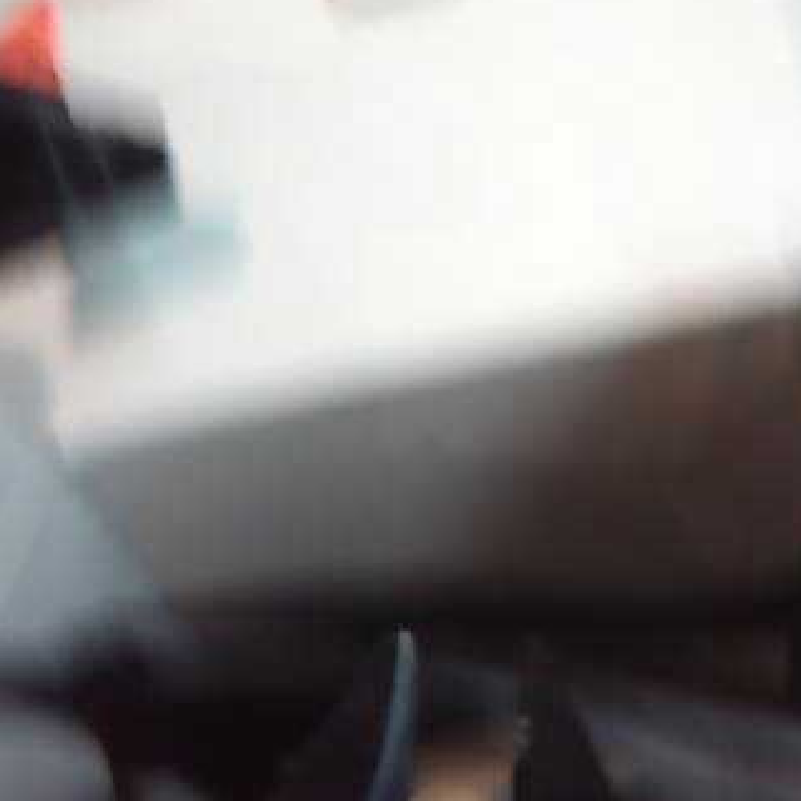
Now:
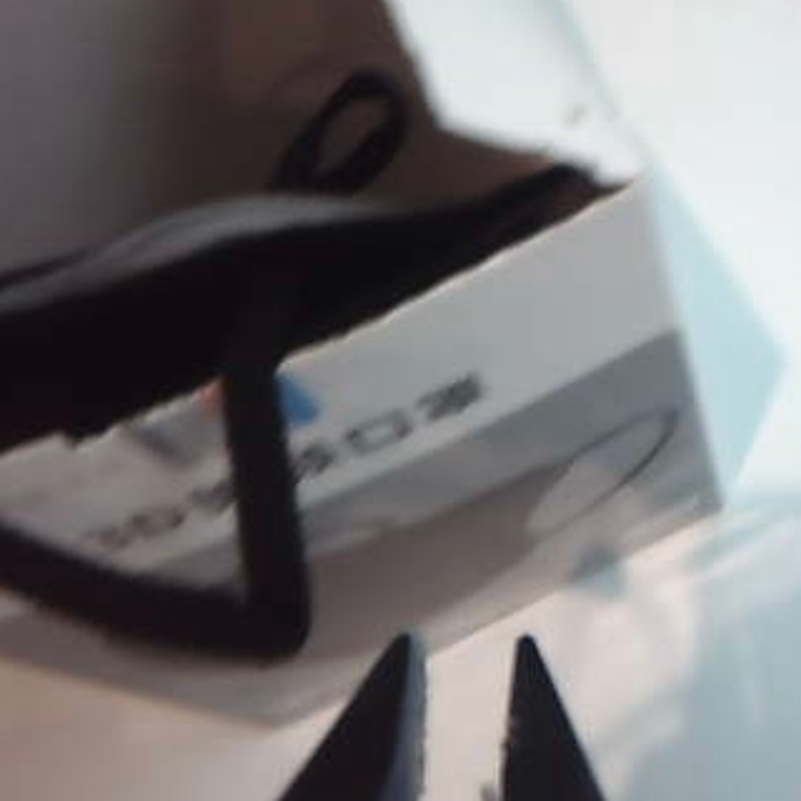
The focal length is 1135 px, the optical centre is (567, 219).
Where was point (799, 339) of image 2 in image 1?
out of view
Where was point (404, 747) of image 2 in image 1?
on the gripper
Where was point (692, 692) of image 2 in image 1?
out of view
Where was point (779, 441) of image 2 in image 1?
out of view
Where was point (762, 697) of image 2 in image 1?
out of view
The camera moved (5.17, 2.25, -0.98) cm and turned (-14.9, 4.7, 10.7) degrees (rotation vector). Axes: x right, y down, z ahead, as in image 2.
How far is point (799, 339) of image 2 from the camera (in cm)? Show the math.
Same point in image 1: out of view, so can't triangulate
Estimated depth ~ 29.0 cm
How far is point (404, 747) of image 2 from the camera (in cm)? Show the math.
Same point in image 1: it moves with the camera, so can't triangulate
Estimated depth ~ 8.4 cm
